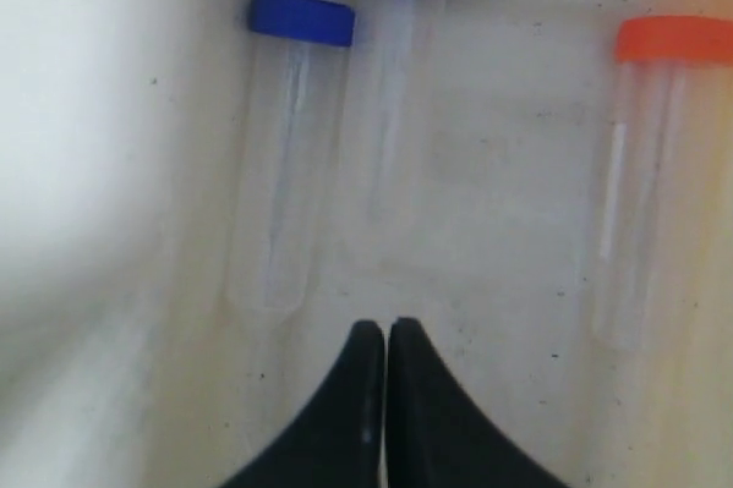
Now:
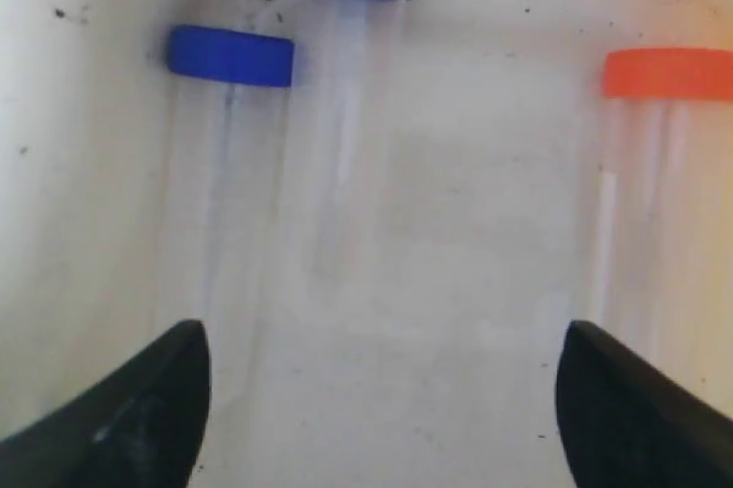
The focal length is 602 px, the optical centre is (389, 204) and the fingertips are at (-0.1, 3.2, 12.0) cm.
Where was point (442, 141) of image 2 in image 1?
[477, 98]
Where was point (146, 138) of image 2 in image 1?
[232, 87]
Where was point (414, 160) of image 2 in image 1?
[453, 115]
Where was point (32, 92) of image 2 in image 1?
[161, 37]
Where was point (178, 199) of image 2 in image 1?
[254, 142]
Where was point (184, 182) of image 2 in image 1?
[259, 127]
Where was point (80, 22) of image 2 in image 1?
out of view
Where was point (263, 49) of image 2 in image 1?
[329, 14]
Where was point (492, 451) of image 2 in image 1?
[510, 368]
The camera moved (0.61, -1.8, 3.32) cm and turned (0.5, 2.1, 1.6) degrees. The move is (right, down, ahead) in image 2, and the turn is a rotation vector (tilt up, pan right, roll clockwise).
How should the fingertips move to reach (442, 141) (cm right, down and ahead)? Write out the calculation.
In image 1: (477, 98)
Lens distortion: small
With the camera's turn undone = (477, 98) rotated by (-0.5, -2.1, -1.6) degrees = (452, 102)
Disparity in y = 102 - 141 = -39 px
Pixels from centre = 102 - 204 = -102 px
Depth = (focal length * move down - pixels from centre * move ahead) / disparity = (602 * (-1.8) - (-102) * 3.32) / (-39) = (-1083.6 - (-338.64)) / (-39) = -744.96 / (-39) = 19.1 cm
Right of the camera = (x - centre x) * depth / focal length = (442 - 389) * 19.1 / 602 = 1.7 cm
Down from the camera = (y - centre y) * depth / focal length = (141 - 204) * 19.1 / 602 = -2.0 cm
Offset = (right, down, depth) - fingertips = (1.7, -2.0, 19.1) - (-0.1, 3.2, 12.0) = (1.8, -5.2, 7.1) cm
Between the fingers? no
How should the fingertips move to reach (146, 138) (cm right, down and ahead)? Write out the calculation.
In image 1: (232, 87)
Lens distortion: small
With the camera's turn undone = (232, 87) rotated by (-0.5, -2.1, -1.6) degrees = (205, 96)
Disparity in x = 205 - 146 = 59 px
Pixels from centre = 205 - 389 = -184 px
Depth = (focal length * move right - pixels from centre * move ahead) / disparity = (602 * 0.61 - (-184) * 3.32) / 59 = (367.22 - (-610.88)) / 59 = 978.1 / 59 = 16.6 cm
Right of the camera = (x - centre x) * depth / focal length = (146 - 389) * 16.6 / 602 = -6.7 cm
Down from the camera = (y - centre y) * depth / focal length = (138 - 204) * 16.6 / 602 = -1.8 cm
Offset = (right, down, depth) - fingertips = (-6.7, -1.8, 16.6) - (-0.1, 3.2, 12.0) = (-6.6, -5.0, 4.6) cm
Between the fingers? no
